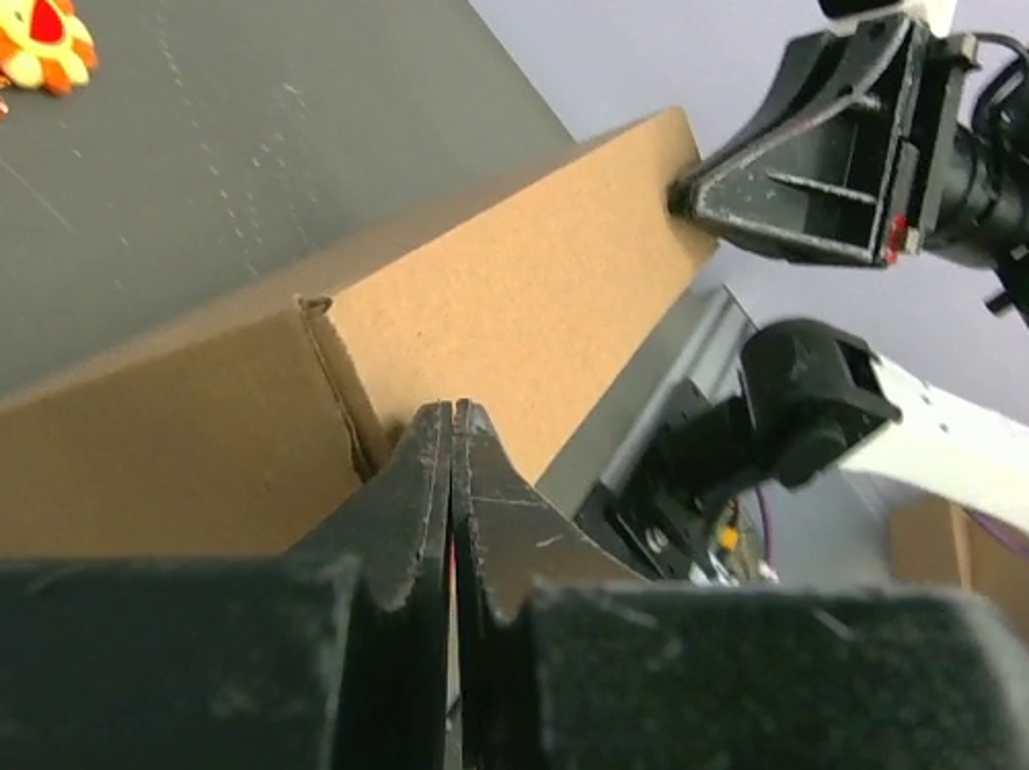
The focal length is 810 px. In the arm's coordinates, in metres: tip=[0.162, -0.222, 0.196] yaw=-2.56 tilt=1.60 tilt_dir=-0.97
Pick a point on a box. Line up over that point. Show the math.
Box: pixel (218, 434)
Going straight down, the gripper lands at: (86, 677)
Offset right in the image ≈ -0.030 m (as if seen from straight overhead; perspective puts the point's pixel right of the landing spot)
Offset up in the image ≈ 0.004 m
Image right, in the arm's axes = (cos(yaw), sin(yaw)) = (cos(-2.56), sin(-2.56)) = (-0.836, -0.549)
Image up, in the arm's axes = (-sin(yaw), cos(yaw)) = (0.549, -0.836)
Move = offset right · image right + offset up · image up = -0.030 · (-0.836, -0.549) + 0.004 · (0.549, -0.836) = (0.027, 0.013) m
New position = tip + move = (0.162, -0.222) + (0.027, 0.013) = (0.189, -0.209) m
Length of the move = √(0.027² + 0.013²) = 0.030 m
Lined up to begin with (within 0.02 m)? 0.030 ≥ 0.02, so no
